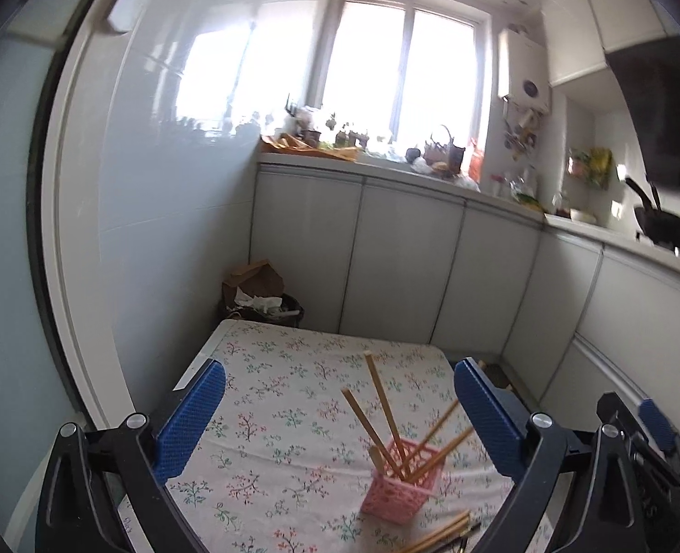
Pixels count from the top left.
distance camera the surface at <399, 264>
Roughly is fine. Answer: around 1.07 meters
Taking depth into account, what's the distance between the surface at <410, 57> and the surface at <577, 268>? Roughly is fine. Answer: around 1.55 meters
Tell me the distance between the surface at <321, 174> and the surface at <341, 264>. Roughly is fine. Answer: around 0.35 meters
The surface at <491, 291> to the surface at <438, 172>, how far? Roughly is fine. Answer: around 0.67 meters
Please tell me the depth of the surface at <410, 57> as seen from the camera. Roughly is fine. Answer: around 1.36 meters
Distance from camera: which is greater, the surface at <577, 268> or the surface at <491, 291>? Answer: the surface at <491, 291>
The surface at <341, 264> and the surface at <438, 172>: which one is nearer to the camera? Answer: the surface at <341, 264>
